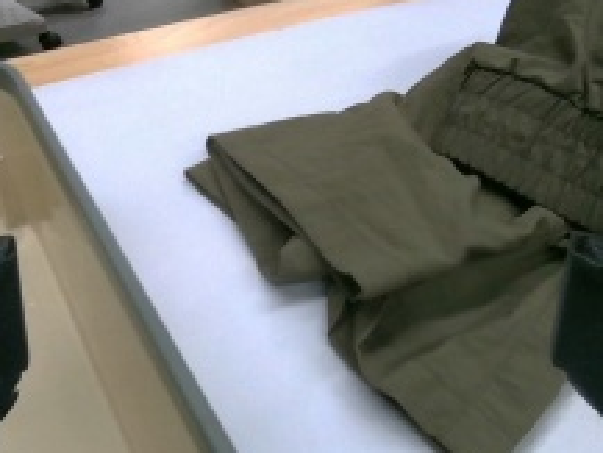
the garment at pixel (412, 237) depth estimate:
26 cm
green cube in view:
false
